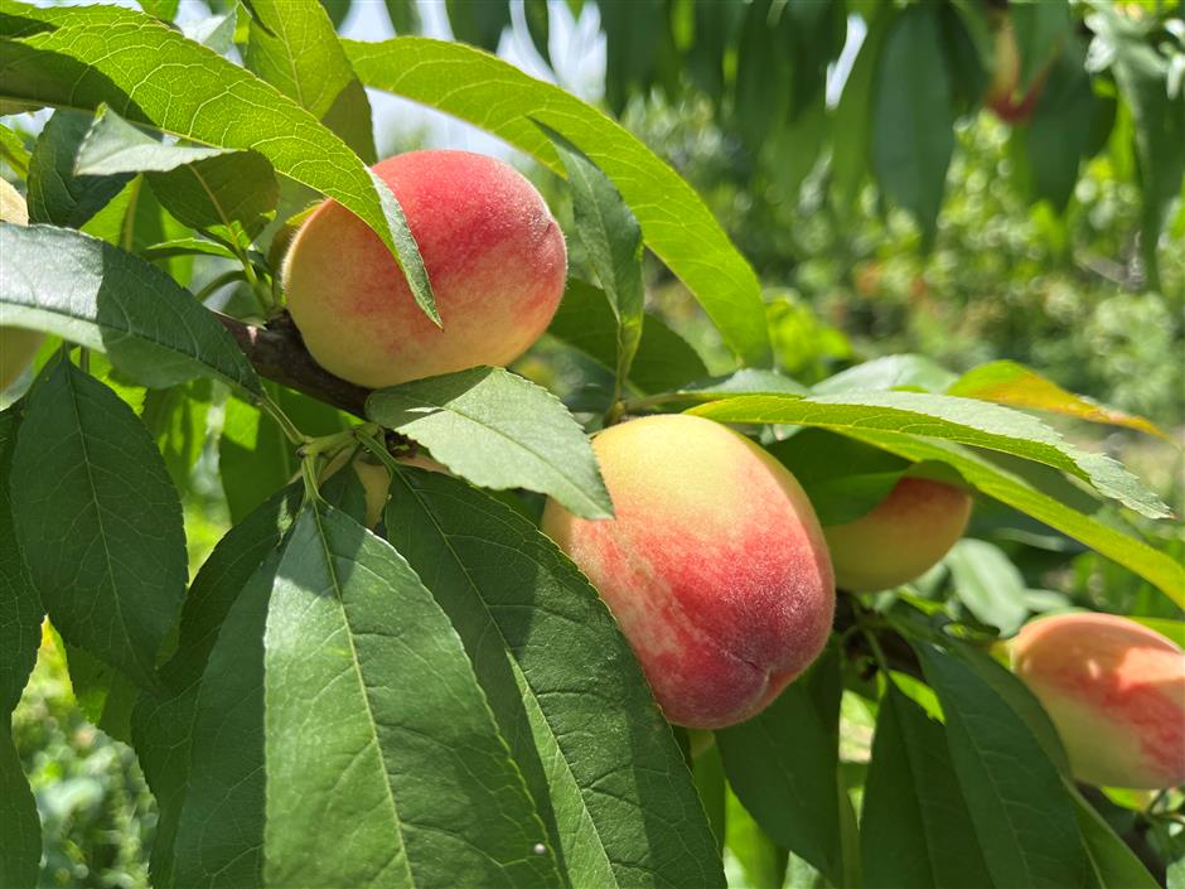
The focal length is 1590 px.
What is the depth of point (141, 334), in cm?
28.2
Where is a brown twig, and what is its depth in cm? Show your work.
Pixel: (293, 362)
Endpoints: (216, 312), (364, 411)
Span in the image = √((364 - 216)² + (411 - 312)²) = 178 px
Physical span ≈ 3.9 cm
Depth = focal length · physical span / span in the image = 1590 · 3.9 / 178 = 34.8 cm
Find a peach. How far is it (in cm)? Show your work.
Pixel: (705, 566)
Endpoints: (639, 420), (765, 705)
Span in the image = √((765 - 639)² + (705 - 420)²) = 312 px
Physical span ≈ 6.4 cm
Depth = focal length · physical span / span in the image = 1590 · 6.4 / 312 = 32.6 cm
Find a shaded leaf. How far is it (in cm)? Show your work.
Pixel: (381, 732)
Endpoints: (298, 520), (441, 883)
Span in the image = √((441 - 298)² + (883 - 520)²) = 390 px
Physical span ≈ 6.7 cm
Depth = focal length · physical span / span in the image = 1590 · 6.7 / 390 = 27.3 cm
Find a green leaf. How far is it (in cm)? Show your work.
Pixel: (943, 426)
Endpoints: (693, 407), (1170, 513)
Span in the image = √((1170 - 693)² + (513 - 407)²) = 489 px
Physical span ≈ 9.9 cm
Depth = focal length · physical span / span in the image = 1590 · 9.9 / 489 = 32.2 cm
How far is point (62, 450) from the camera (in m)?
0.30
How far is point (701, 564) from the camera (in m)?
0.32
